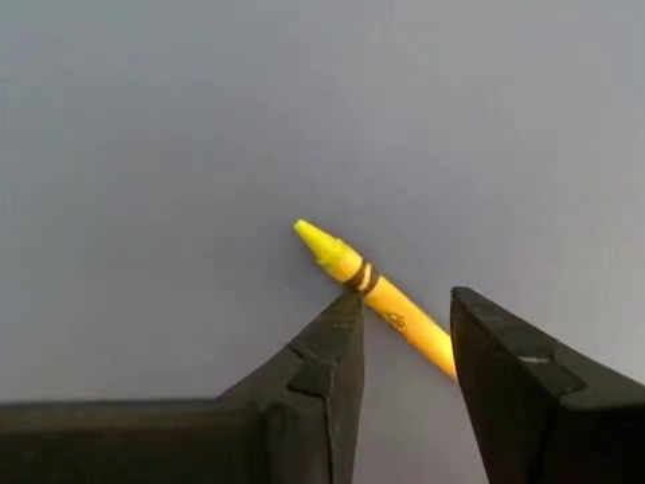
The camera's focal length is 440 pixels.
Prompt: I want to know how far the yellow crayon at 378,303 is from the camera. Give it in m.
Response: The camera is 0.119 m from the yellow crayon at 378,303.

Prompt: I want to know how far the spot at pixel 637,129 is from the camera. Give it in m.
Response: The camera is 0.119 m from the spot at pixel 637,129.

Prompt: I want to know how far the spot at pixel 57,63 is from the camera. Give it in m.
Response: The camera is 0.099 m from the spot at pixel 57,63.

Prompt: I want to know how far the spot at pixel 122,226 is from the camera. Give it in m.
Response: The camera is 0.109 m from the spot at pixel 122,226.

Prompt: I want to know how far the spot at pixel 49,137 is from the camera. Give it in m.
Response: The camera is 0.103 m from the spot at pixel 49,137.

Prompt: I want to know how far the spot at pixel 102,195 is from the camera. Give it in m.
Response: The camera is 0.107 m from the spot at pixel 102,195.

